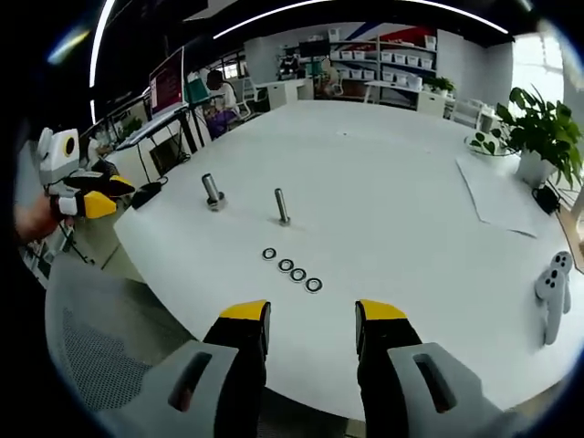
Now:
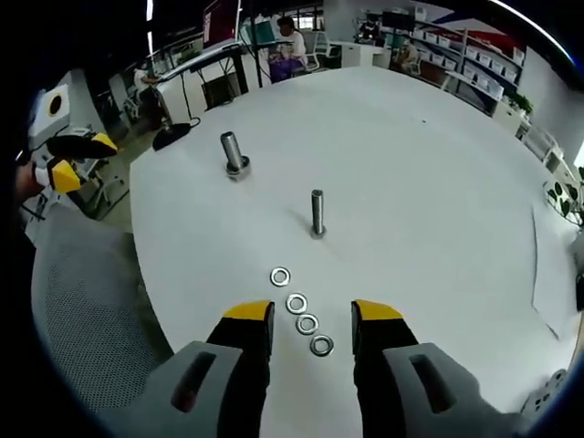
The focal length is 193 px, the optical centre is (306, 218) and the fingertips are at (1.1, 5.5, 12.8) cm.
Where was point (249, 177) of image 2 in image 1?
[227, 205]
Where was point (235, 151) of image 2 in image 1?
[213, 188]
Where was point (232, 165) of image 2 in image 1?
[212, 199]
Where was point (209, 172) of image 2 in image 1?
[192, 209]
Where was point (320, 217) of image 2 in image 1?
[284, 210]
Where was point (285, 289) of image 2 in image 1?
[274, 260]
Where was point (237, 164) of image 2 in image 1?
[216, 198]
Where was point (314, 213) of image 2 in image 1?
[280, 208]
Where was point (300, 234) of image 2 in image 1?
[273, 226]
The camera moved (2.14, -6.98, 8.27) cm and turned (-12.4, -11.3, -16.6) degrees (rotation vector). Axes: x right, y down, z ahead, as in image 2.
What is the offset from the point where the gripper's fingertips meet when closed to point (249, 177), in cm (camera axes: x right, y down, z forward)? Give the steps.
Match in image 1: (227, 205)
Lens distortion: small
With the camera's turn undone = (227, 205) rotated by (12.4, 11.3, 16.6) degrees = (278, 147)
Disparity in y = 147 - 177 = -30 px
Pixels from centre = 147 - 218 = -71 px
Depth = (focal length * move down - pixels from centre * move ahead) / disparity = (193 * (-6.98) - (-71) * 8.27) / (-30) = (-1347.14 - (-587.17)) / (-30) = -759.97 / (-30) = 25.3 cm
Right of the camera ~ -7.8 cm
Down from the camera ~ -5.6 cm
Offset = (right, down, depth) - fingertips = (-7.8, -5.6, 25.3) - (1.1, 5.5, 12.8) = (-8.9, -11.1, 12.5) cm
Would the fingertips close on that exact spot? no
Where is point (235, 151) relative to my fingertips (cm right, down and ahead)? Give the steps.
Match in image 1: (213, 188)
Lens distortion: too large to triangulate
Depth by eye ~ 22.7 cm
Right of the camera ~ -9.1 cm
Down from the camera ~ -8.5 cm
Offset = (right, down, depth) - fingertips = (-9.1, -8.5, 22.7) - (1.1, 5.5, 12.8) = (-10.2, -14.0, 9.9) cm
Would the fingertips close on that exact spot? no
